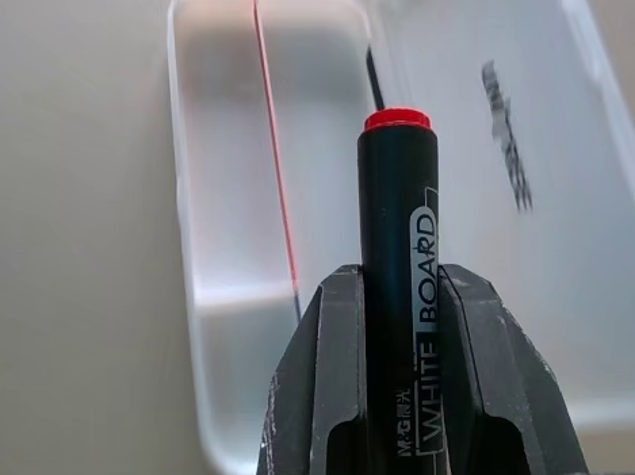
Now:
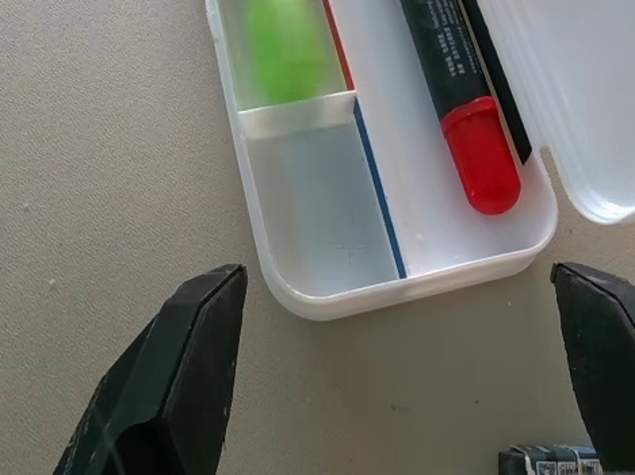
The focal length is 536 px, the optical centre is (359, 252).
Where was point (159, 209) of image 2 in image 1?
[114, 368]
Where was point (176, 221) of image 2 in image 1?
[129, 381]
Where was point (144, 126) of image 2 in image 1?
[109, 288]
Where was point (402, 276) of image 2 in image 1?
hidden
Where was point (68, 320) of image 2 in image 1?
[20, 469]
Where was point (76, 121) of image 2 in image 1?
[48, 277]
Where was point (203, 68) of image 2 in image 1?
[168, 237]
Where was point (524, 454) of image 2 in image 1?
out of view
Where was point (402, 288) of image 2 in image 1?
hidden
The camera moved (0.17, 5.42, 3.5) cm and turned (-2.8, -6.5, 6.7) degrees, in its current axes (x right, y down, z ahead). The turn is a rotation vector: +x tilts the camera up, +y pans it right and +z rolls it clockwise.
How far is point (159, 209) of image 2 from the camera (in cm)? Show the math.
Match in image 1: (114, 368)
Lens distortion: small
With the camera's turn undone = (114, 368) rotated by (2.8, 6.5, -6.7) degrees = (199, 359)
Shift in y = 359 − 209 = 150 px
Pixels from centre = 359 − 252 = 107 px
Depth = (focal length × move down − pixels from centre × move ahead) ÷ shift = (536 × 5.42 − 107 × 3.5) ÷ 150 = (2905.12 − 374.5) ÷ 150 = 2530.62 ÷ 150 = 16.9 cm
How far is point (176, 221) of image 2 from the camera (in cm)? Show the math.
Match in image 1: (129, 381)
Lens distortion: small
With the camera's turn undone = (129, 381) rotated by (2.8, 6.5, -6.7) degrees = (214, 370)
Shift in y = 370 − 221 = 149 px
Pixels from centre = 370 − 252 = 118 px
Depth = (focal length × move down − pixels from centre × move ahead) ÷ shift = (536 × 5.42 − 118 × 3.5) ÷ 149 = (2905.12 − 413) ÷ 149 = 2492.12 ÷ 149 = 16.7 cm
